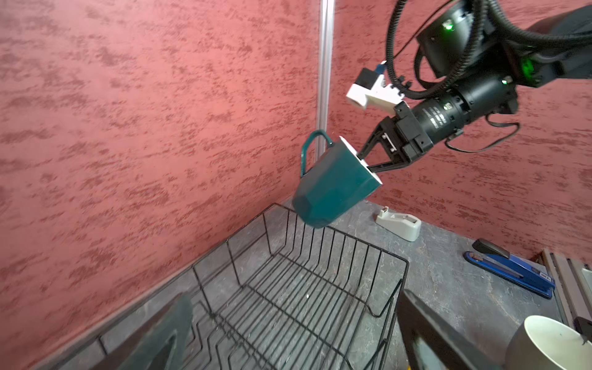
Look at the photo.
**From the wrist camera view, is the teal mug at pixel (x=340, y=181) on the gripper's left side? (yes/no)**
No.

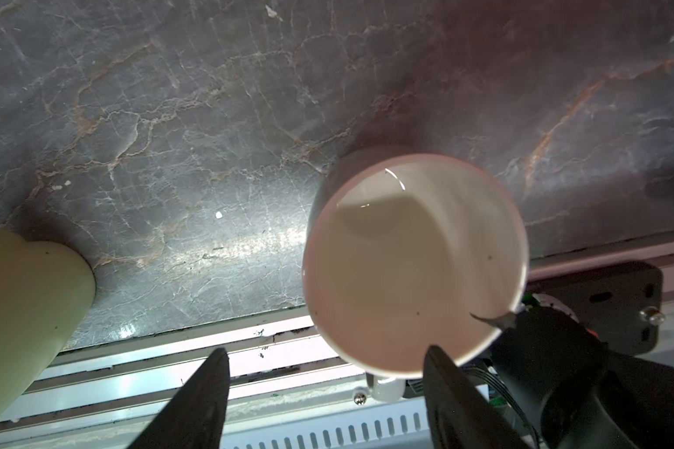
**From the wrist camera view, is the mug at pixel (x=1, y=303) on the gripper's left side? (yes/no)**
Yes.

